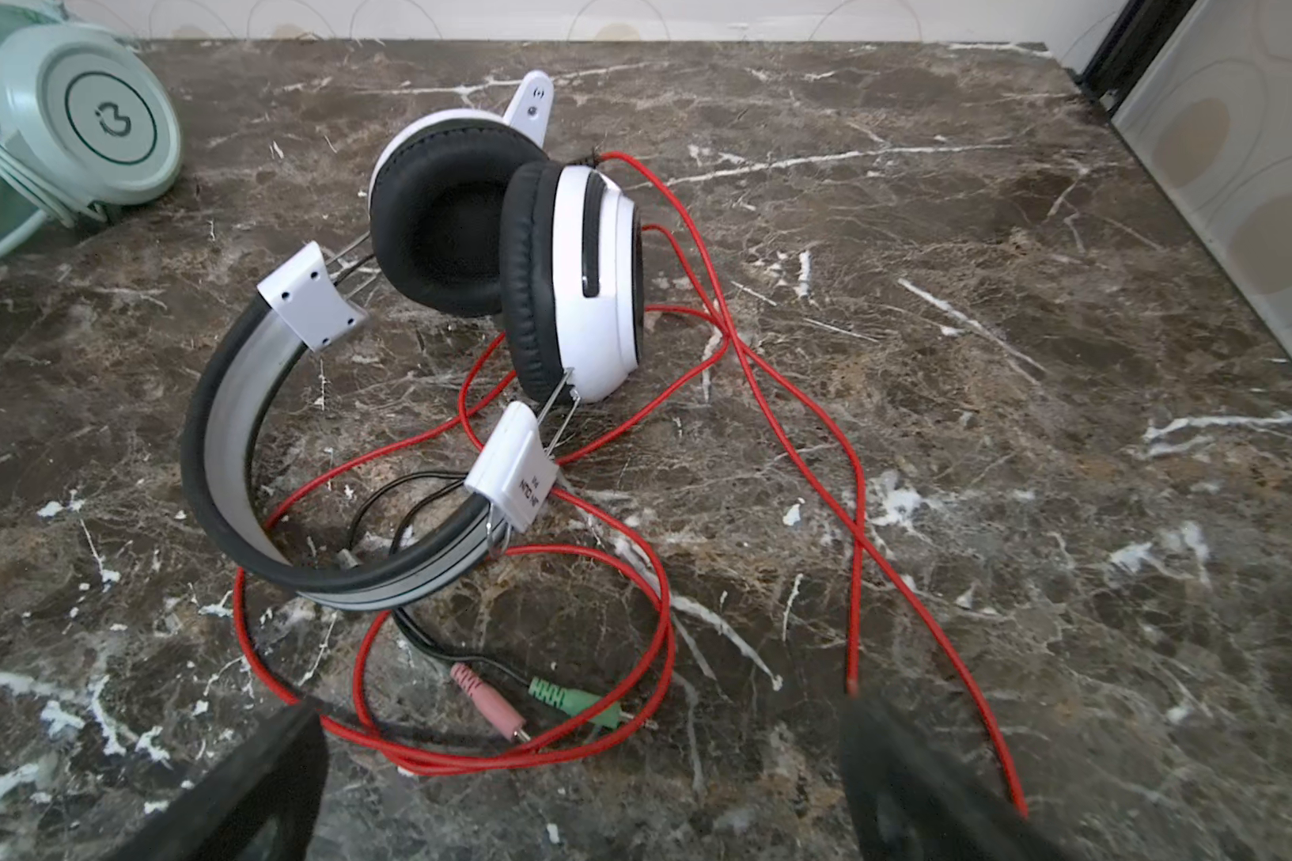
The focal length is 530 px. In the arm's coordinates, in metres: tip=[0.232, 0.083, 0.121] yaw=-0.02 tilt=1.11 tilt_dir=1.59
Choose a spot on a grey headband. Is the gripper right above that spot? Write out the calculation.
Grey headband: at (220, 445)
Where the gripper would land: (604, 784)
Offset right in the image ≈ -0.169 m
Offset up in the image ≈ 0.120 m
Image right, in the arm's axes = (cos(yaw), sin(yaw)) = (cos(-0.02), sin(-0.02)) = (1.000, -0.020)
Image up, in the arm's axes = (-sin(yaw), cos(yaw)) = (0.020, 1.000)
Move = offset right * image right + offset up * image up = -0.169 * (1.000, -0.020) + 0.120 * (0.020, 1.000) = (-0.167, 0.123) m
Goal = tip + move = (0.232, 0.083) + (-0.167, 0.123) = (0.065, 0.206) m
Length of the move = sqrt((-0.167)^2 + 0.123^2) = 0.207 m
Lined up (within 0.02 m)? 0.207 >= 0.02, so no
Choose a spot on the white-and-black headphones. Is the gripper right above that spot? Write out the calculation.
White-and-black headphones: at (566, 282)
Where the gripper would land: (604, 784)
Offset right in the image ≈ -0.006 m
Offset up in the image ≈ 0.143 m
Image right, in the arm's axes = (cos(yaw), sin(yaw)) = (cos(-0.02), sin(-0.02)) = (1.000, -0.020)
Image up, in the arm's axes = (-sin(yaw), cos(yaw)) = (0.020, 1.000)
Move = offset right * image right + offset up * image up = -0.006 * (1.000, -0.020) + 0.143 * (0.020, 1.000) = (-0.003, 0.143) m
Goal = tip + move = (0.232, 0.083) + (-0.003, 0.143) = (0.229, 0.226) m
Length of the move = sqrt((-0.003)^2 + 0.143^2) = 0.143 m
Lined up (within 0.02 m)? 0.143 >= 0.02, so no
